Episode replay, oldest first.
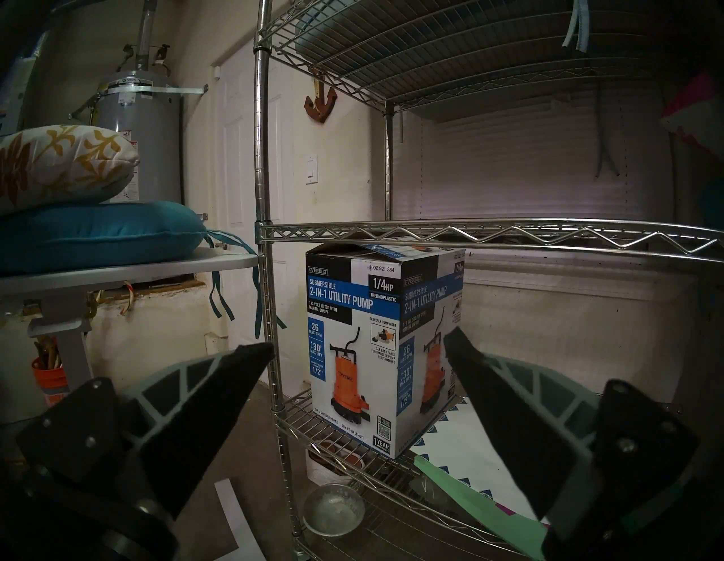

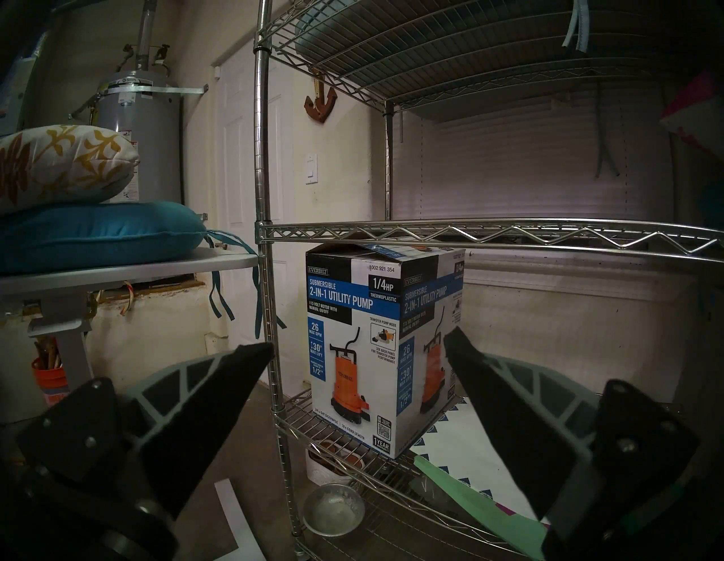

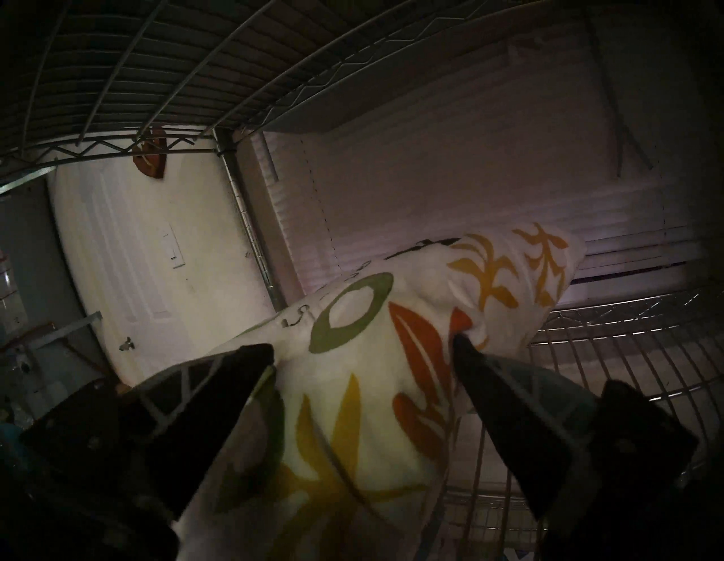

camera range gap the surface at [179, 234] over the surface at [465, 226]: 22.0 cm
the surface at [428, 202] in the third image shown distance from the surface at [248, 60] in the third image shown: 33.6 cm
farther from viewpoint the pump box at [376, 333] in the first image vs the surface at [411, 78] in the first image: The surface at [411, 78] in the first image
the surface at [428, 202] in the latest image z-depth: 47.1 cm
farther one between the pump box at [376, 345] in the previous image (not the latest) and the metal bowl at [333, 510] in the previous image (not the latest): The metal bowl
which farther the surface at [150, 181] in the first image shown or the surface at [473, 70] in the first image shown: The surface at [150, 181] in the first image shown
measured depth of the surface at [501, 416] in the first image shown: 7.5 cm
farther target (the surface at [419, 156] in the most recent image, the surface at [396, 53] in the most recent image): The surface at [419, 156] in the most recent image
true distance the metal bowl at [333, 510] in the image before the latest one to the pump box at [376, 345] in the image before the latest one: 65.4 cm
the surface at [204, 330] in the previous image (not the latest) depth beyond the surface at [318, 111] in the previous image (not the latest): 88.2 cm
